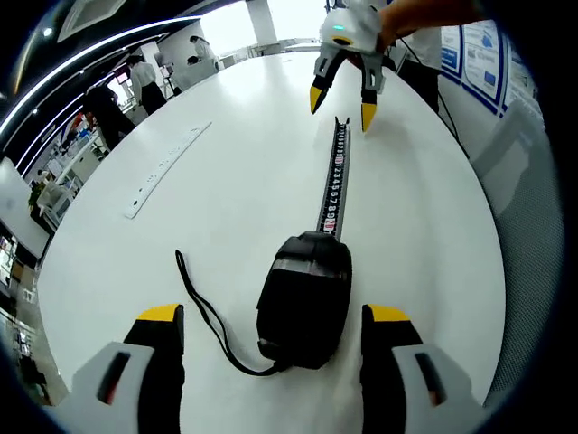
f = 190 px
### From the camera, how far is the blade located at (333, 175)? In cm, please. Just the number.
22.3

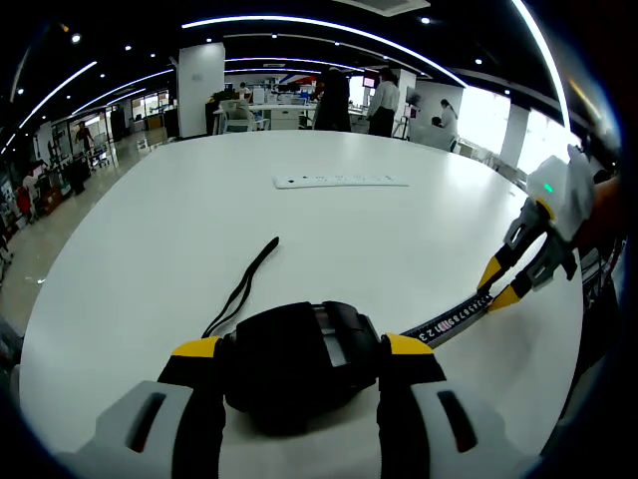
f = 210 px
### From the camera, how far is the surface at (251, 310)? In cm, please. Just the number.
17.2

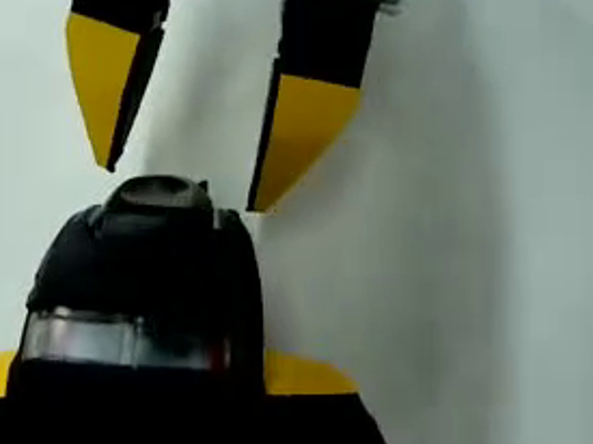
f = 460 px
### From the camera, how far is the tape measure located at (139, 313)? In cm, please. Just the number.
7.2

